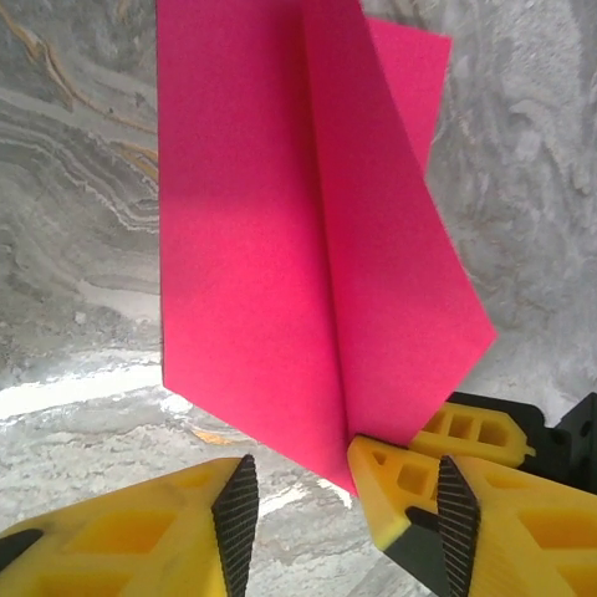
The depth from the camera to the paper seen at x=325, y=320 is 161 mm.
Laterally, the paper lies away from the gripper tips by 7 mm to the left.
